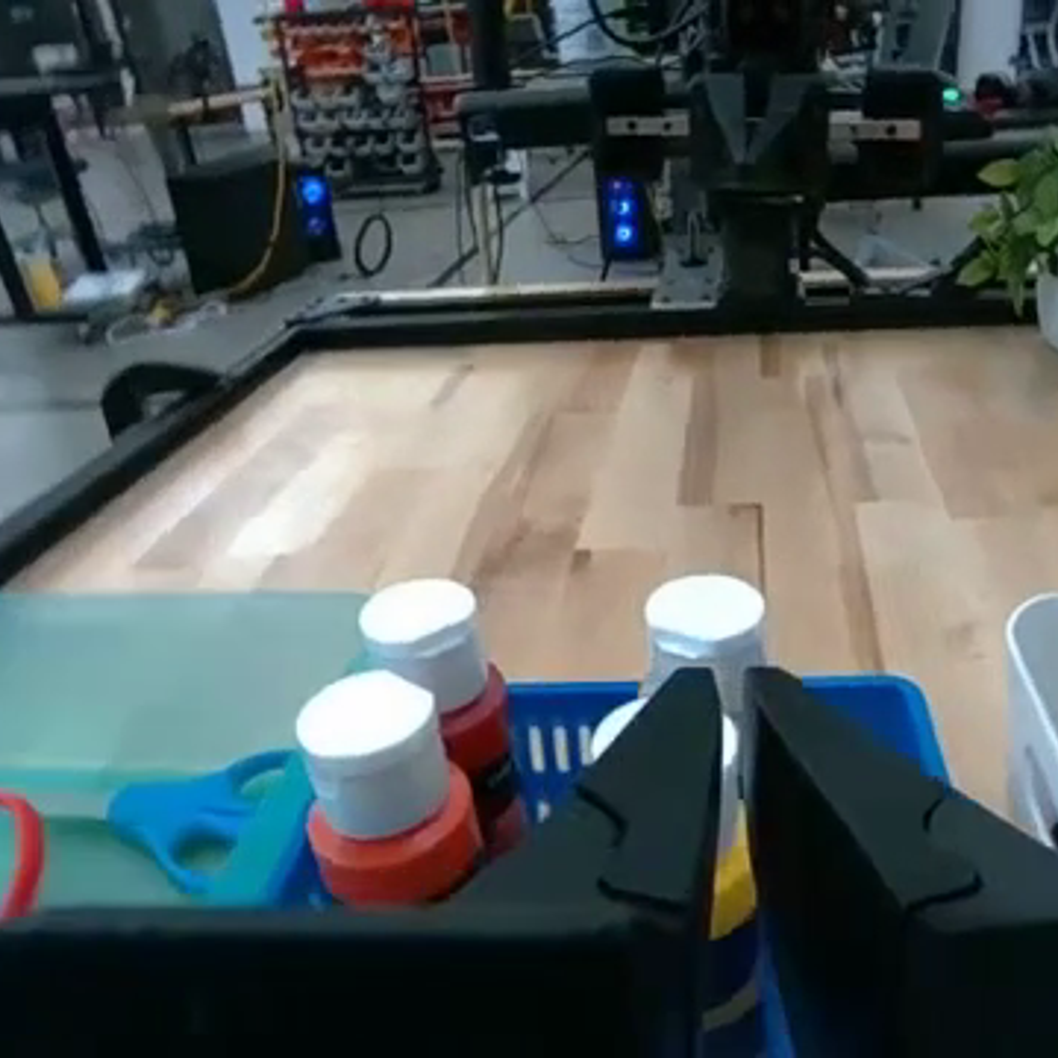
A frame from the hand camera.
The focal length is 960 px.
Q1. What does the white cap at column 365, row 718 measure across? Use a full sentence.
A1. The true width of the white cap at column 365, row 718 is 2.5 centimetres.

